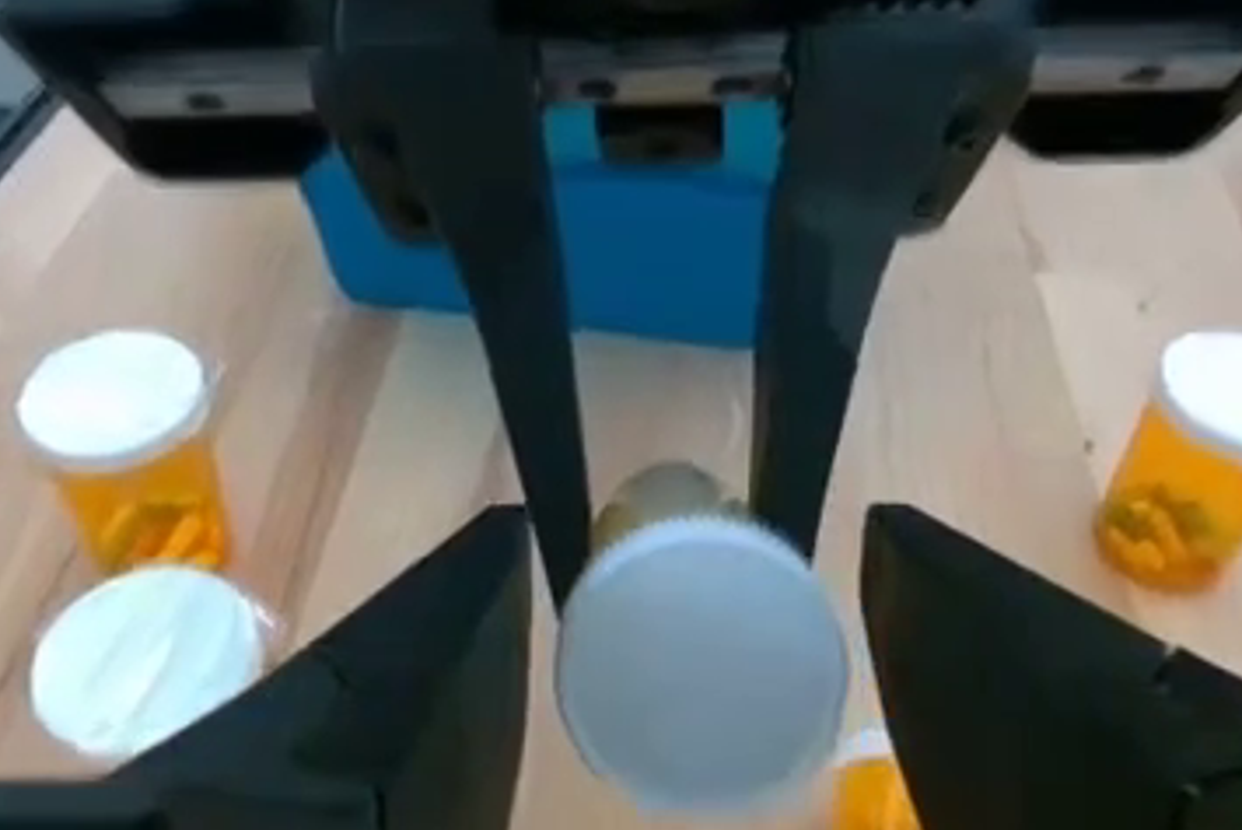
[request] The bottle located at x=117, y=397 stays put while the white cap located at x=701, y=639 is moved to it. Is that move closer to the camera or farther from the camera?
[reply] Farther.
[request] Is the white cap located at x=701, y=639 too wide relative to a 1.2 cm gripper opening? Return a boolean.
[reply] True
[request] Is the white cap located at x=701, y=639 sitting left or right of the bottle in the photo?
[reply] Right.
